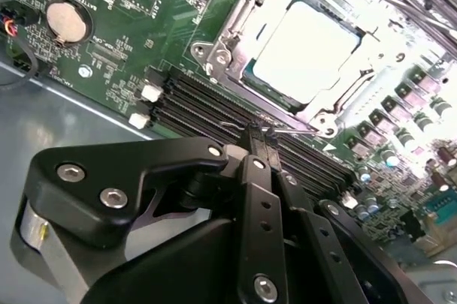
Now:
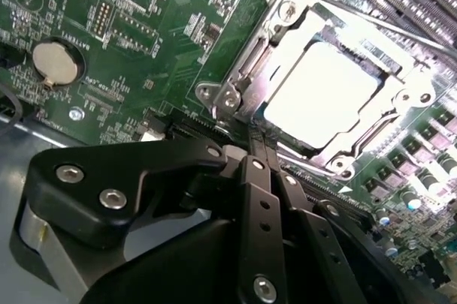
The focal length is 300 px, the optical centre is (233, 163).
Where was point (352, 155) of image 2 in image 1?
[334, 112]
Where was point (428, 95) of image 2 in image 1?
[403, 55]
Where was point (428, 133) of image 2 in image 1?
[404, 92]
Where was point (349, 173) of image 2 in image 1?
[332, 131]
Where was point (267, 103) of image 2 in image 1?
[255, 60]
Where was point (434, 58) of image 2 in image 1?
[407, 19]
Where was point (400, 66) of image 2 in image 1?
[376, 26]
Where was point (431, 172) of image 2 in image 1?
[408, 131]
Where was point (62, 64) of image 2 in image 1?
[73, 23]
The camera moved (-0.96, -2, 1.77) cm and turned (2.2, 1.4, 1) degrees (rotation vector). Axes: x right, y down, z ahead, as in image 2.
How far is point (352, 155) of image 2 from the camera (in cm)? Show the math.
Same point in image 1: (334, 112)
Lens distortion: small
Without the rotation = (334, 112) rotated by (-2.2, -1.4, -1) degrees = (325, 122)
Disparity in y = 122 - 155 = -33 px
Pixels from centre = 122 - 163 = -41 px
Depth = (focal length * move down - pixels from centre * move ahead) / disparity = (300 * (-2) - (-41) * 1.77) / (-33) = (-600 - (-72.57)) / (-33) = -527.43 / (-33) = 16.0 cm
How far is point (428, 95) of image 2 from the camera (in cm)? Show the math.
Same point in image 1: (403, 55)
Lens distortion: small
Without the rotation = (403, 55) rotated by (-2.2, -1.4, -1) degrees = (390, 66)
Disparity in x = 390 - 428 = -38 px
Pixels from centre = 390 - 233 = 157 px
Depth = (focal length * move right - pixels from centre * move ahead) / disparity = (300 * (-0.96) - 157 * 1.77) / (-38) = (-288 - 277.89) / (-38) = -565.89 / (-38) = 14.9 cm
